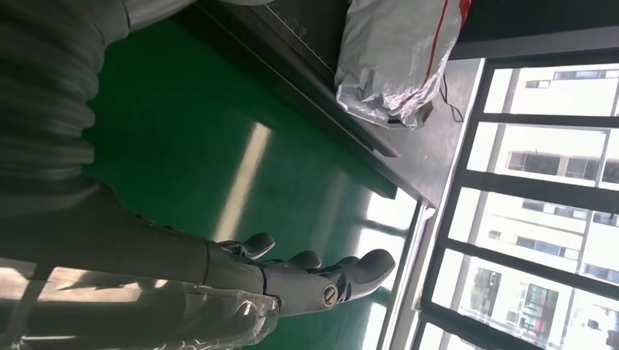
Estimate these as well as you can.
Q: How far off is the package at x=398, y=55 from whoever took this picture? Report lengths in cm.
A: Somewhere near 24.5 centimeters.
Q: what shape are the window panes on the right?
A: Rectangular
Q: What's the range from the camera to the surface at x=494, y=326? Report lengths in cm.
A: Depth: 161.5 centimeters.
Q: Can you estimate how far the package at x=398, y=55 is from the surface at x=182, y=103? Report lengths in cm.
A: Best guess: 18.4 centimeters.
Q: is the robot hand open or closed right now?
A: It looks open, with the fingers extended and nothing held in them.
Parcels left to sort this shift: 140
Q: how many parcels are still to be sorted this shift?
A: There are 140 parcels left to sort.
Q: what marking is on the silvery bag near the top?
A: It has a thin red line running along it.
